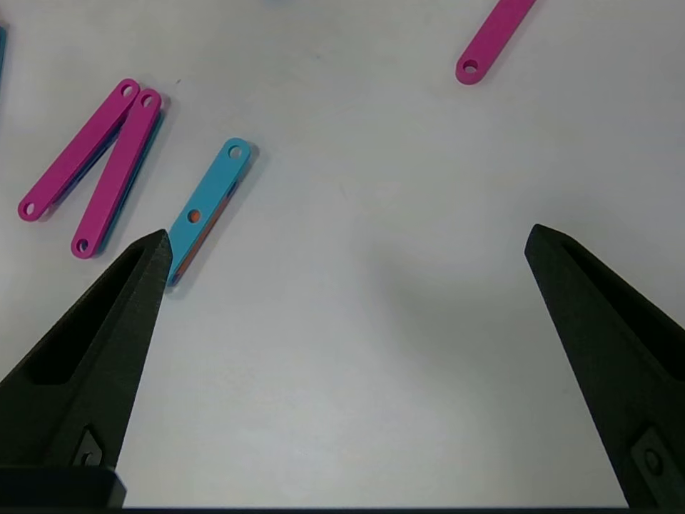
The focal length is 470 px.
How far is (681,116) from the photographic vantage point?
0.274 m

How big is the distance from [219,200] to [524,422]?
22.2cm

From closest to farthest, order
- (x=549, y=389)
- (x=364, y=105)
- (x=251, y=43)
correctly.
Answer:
(x=549, y=389), (x=364, y=105), (x=251, y=43)

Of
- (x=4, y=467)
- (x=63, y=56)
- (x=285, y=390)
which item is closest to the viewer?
(x=4, y=467)

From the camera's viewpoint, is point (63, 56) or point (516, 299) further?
point (63, 56)

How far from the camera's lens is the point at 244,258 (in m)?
0.298

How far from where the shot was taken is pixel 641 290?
0.259 metres

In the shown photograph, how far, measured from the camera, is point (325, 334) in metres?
0.280

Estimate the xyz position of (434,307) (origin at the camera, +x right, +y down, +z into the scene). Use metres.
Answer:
(0.053, 0.029, 0.273)

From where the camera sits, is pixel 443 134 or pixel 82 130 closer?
pixel 443 134

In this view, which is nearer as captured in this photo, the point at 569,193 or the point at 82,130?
the point at 569,193

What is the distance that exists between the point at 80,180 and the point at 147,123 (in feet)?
0.227

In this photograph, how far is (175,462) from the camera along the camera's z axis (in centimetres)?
28.0

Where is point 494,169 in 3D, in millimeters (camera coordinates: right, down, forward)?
(90, -52, 285)

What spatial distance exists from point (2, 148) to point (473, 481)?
410mm

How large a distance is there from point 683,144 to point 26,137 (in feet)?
1.463

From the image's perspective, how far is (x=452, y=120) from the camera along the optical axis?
0.968ft

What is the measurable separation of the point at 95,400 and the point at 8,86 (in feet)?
1.307

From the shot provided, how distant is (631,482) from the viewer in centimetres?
8.8

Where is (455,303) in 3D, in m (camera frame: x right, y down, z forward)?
(0.065, 0.027, 0.272)

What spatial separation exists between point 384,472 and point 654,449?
0.201 metres

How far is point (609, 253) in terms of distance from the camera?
26.5 cm

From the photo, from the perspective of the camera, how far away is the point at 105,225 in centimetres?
31.0
